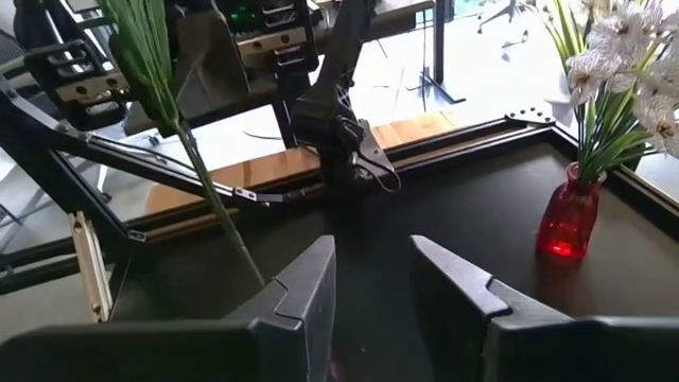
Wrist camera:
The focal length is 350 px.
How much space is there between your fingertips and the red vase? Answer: 14.8 in.
